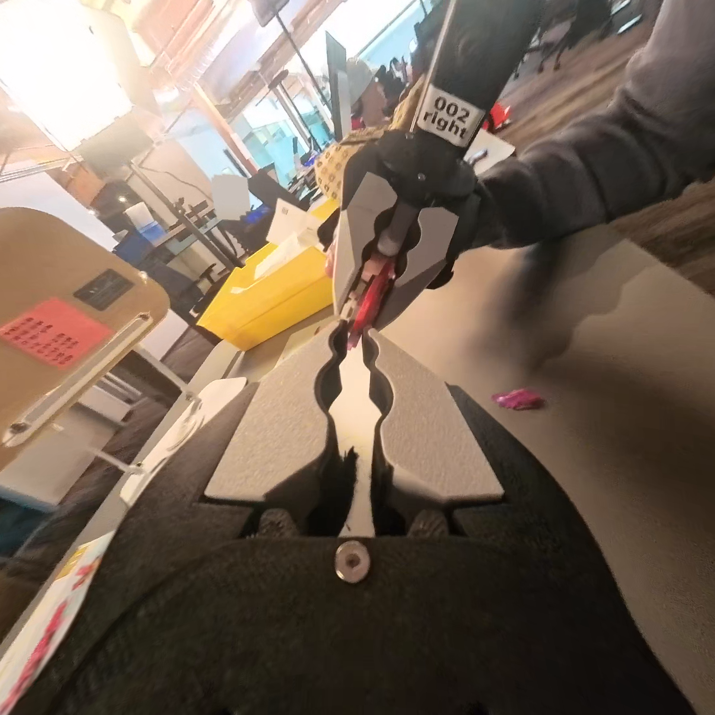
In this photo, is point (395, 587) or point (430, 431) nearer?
point (395, 587)

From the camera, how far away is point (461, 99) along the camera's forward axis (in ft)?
0.605

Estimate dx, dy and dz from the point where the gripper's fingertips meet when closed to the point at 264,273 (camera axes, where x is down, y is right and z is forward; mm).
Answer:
(-134, -164, 378)

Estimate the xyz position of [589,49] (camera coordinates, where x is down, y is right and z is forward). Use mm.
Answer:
(-3215, 2422, 3129)

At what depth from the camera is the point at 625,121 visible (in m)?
0.249

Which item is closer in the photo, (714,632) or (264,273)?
(714,632)

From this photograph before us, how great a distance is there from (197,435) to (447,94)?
0.232 meters

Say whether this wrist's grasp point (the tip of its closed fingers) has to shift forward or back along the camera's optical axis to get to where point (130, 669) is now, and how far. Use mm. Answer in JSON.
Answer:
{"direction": "back", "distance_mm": 113}

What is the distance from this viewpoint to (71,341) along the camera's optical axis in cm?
39.6

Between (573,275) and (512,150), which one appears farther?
(512,150)

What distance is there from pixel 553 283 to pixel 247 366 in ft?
1.556

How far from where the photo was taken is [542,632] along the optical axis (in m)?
0.043

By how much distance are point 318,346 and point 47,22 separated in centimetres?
92.3

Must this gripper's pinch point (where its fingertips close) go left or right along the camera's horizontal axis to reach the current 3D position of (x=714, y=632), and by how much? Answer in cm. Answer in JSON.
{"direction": "right", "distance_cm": 12.3}

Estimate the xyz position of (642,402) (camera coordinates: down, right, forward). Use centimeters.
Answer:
(2.4, 15.3, 16.1)

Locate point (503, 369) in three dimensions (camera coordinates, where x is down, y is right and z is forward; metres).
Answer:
(0.009, 0.110, 0.226)

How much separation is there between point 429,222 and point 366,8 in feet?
22.495

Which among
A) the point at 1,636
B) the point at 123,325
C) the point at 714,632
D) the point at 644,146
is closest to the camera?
the point at 714,632

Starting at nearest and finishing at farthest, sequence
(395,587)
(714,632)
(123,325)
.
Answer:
(395,587), (714,632), (123,325)

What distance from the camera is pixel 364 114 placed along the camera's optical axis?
1.950 m

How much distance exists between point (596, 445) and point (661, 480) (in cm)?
2.7

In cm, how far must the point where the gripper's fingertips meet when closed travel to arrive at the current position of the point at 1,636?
291.2

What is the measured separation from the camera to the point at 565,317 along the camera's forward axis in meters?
0.227

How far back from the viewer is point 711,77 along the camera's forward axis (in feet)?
0.672

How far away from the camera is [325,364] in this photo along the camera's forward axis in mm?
104

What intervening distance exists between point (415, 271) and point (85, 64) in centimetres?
95.4

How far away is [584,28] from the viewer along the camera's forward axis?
326.8 cm
